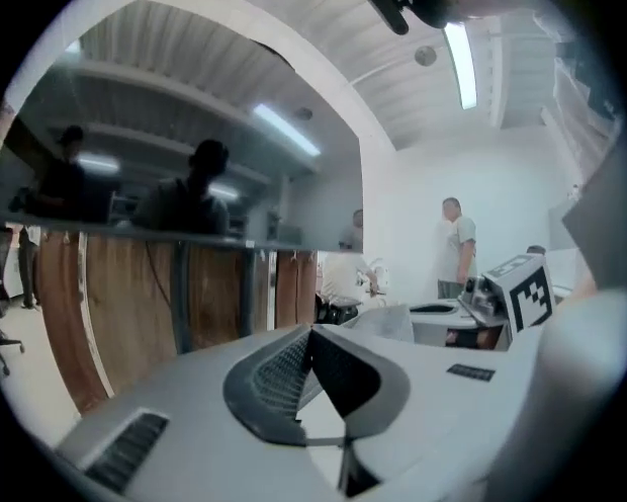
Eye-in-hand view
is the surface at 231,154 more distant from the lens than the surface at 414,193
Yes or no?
no
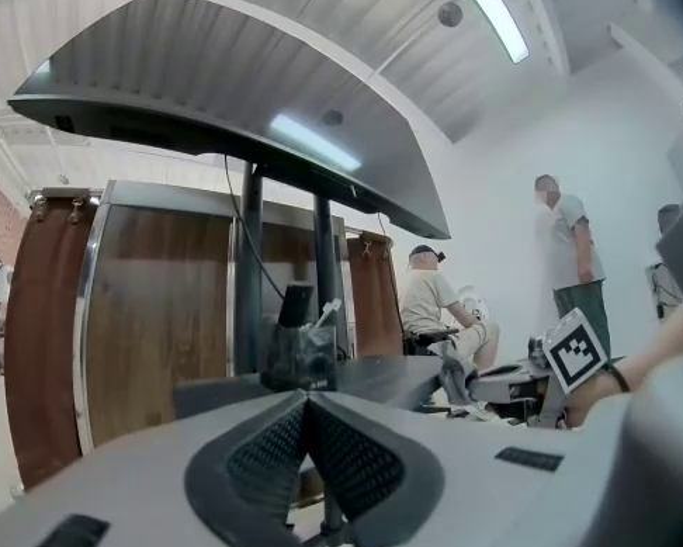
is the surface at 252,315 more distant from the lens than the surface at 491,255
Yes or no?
no
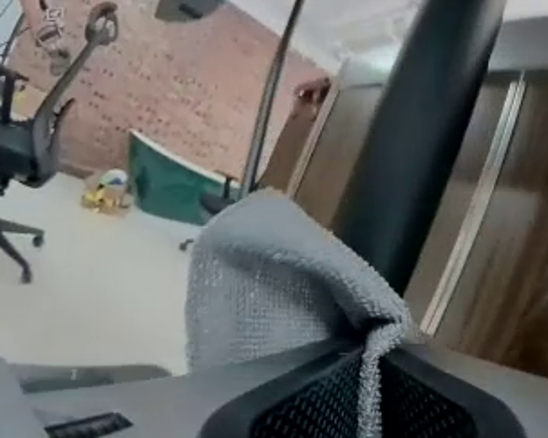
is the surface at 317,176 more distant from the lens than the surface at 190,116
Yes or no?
no
